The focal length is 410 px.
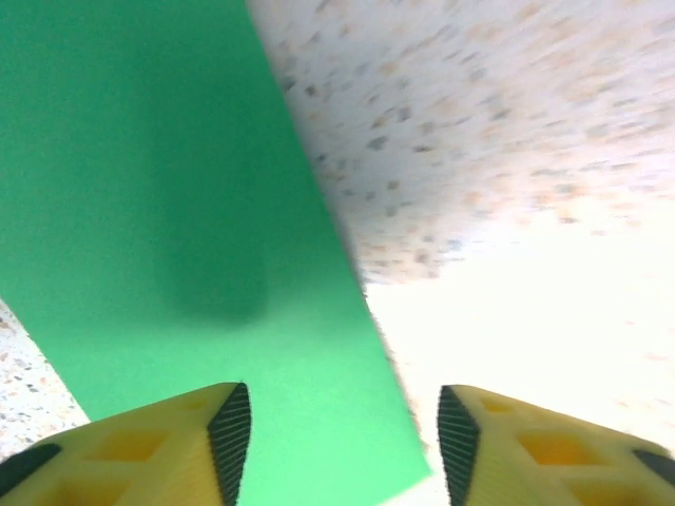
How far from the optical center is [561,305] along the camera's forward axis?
124 millimetres

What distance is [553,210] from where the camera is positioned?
11.3cm

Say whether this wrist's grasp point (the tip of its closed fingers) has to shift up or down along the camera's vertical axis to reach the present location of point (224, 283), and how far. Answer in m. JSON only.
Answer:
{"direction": "up", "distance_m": 0.026}

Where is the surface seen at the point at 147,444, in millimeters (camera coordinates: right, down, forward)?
(-32, 32, 68)

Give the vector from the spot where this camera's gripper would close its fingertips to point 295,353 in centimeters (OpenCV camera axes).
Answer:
(-1.4, -0.3, 3.4)

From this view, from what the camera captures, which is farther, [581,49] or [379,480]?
[379,480]

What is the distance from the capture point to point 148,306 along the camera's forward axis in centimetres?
11.7

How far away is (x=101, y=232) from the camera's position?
0.352ft

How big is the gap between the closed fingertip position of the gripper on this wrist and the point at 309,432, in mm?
53

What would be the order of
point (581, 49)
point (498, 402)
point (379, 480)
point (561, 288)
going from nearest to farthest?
point (498, 402) < point (581, 49) < point (561, 288) < point (379, 480)

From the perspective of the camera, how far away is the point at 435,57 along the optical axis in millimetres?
99

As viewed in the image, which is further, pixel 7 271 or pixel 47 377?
pixel 47 377

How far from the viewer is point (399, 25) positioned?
96mm

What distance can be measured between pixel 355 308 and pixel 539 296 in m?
0.06

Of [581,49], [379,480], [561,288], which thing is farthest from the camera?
[379,480]

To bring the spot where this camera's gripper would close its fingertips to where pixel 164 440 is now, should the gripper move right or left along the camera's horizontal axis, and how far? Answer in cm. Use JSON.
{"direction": "left", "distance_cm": 3.0}

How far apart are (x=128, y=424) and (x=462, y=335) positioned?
0.09m

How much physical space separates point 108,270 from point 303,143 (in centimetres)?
6.4

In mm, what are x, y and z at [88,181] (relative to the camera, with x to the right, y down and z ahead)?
(-63, -18, 103)

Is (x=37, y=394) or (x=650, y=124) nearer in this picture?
(x=650, y=124)

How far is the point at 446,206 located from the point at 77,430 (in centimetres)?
9.5

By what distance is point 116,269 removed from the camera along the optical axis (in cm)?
11.2

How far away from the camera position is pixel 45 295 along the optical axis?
112 millimetres

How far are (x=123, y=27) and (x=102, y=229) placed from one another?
0.05 m

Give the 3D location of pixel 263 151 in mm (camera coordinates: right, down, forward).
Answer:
(-19, -26, 106)

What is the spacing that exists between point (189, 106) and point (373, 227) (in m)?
0.06

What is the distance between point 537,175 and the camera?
10.9 cm
